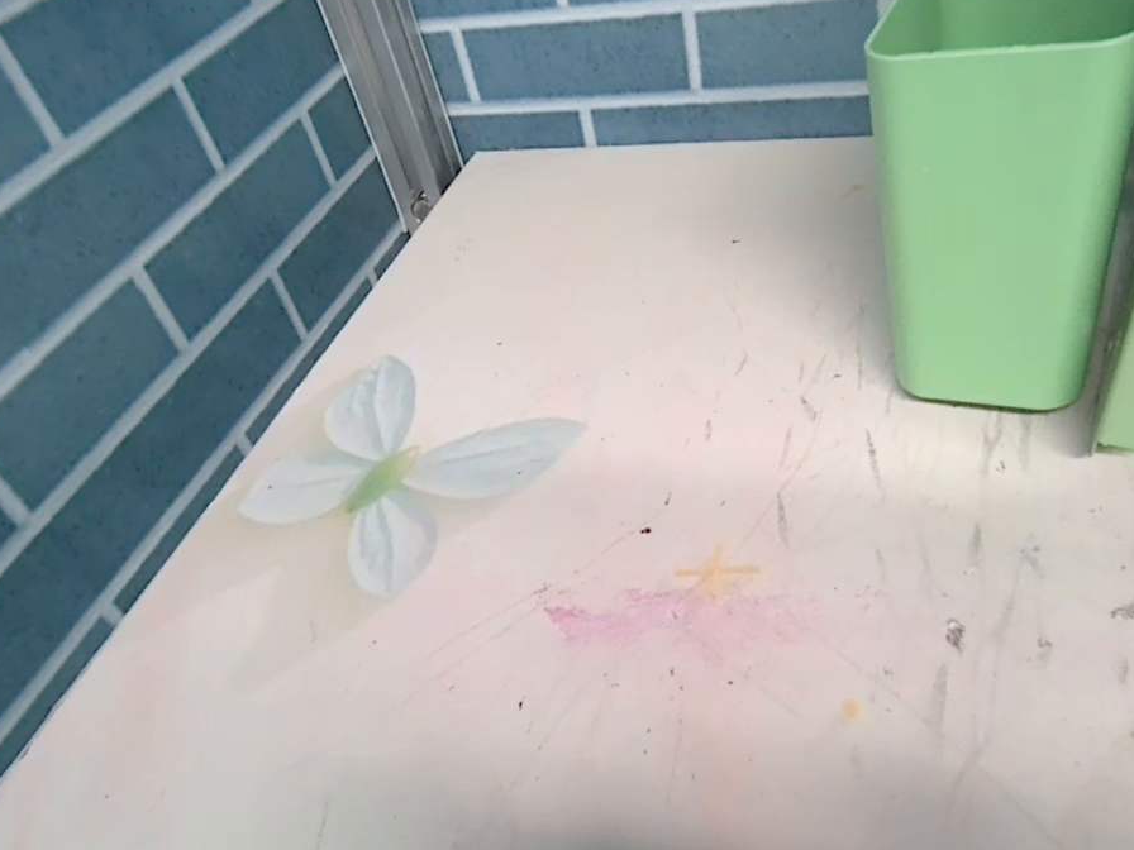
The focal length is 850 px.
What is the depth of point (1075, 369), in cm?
24.4
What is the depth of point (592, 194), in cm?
40.2
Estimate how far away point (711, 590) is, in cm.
23.7
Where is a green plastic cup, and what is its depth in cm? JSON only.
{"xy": [1004, 163], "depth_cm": 20.3}
